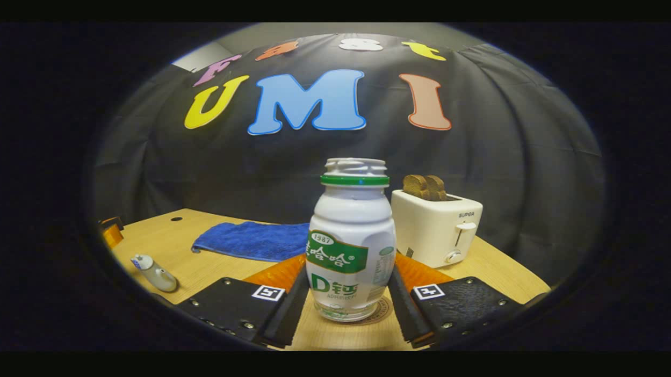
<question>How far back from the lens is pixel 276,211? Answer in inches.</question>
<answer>roughly 19.1 inches</answer>
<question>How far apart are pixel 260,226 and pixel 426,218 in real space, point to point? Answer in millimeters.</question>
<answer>roughly 401 millimeters</answer>
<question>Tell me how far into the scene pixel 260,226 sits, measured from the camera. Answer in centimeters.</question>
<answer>roughly 40.1 centimeters</answer>
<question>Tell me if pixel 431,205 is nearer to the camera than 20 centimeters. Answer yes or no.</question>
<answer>no</answer>
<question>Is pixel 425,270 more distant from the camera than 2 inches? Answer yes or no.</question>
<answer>yes</answer>
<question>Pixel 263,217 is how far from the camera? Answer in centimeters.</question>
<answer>roughly 49.3 centimeters</answer>
